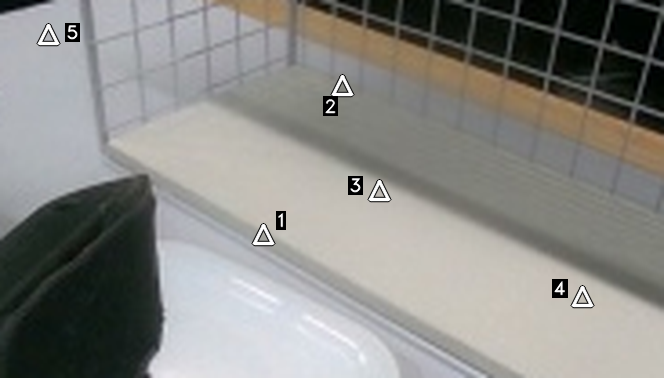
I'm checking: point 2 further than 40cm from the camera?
Yes.
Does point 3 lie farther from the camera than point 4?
Yes.
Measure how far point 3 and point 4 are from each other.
~12.1cm.
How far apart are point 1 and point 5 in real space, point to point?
~31.6cm.
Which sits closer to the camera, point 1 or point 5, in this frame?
Point 1.
